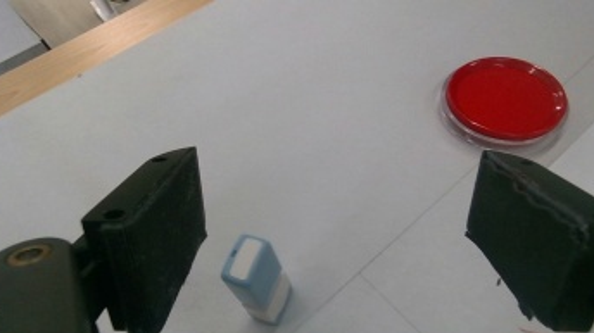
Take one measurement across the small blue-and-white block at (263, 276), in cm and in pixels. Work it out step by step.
Physical size ≈ 2.5 cm
Edge pixels: (237, 296), (281, 263)
Size in the image = sqrt((281 - 237)^2 + (296 - 263)^2) = 55 px
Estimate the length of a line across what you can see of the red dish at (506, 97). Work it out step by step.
Physical size ≈ 7.8 cm
Edge pixels: (444, 101), (567, 101)
Size in the image = 567 - 444 = 123 px
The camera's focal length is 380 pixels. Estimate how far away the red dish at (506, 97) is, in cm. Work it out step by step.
Depth = focal length * physical size / size in the image = 380 * 7.8 / 123 = 24.1 cm
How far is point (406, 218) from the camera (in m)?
0.222
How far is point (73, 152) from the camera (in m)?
0.277
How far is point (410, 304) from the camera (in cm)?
19.6
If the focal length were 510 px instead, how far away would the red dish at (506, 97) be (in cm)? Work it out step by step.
Depth = focal length * physical size / size in the image = 510 * 7.8 / 123 = 32.3 cm
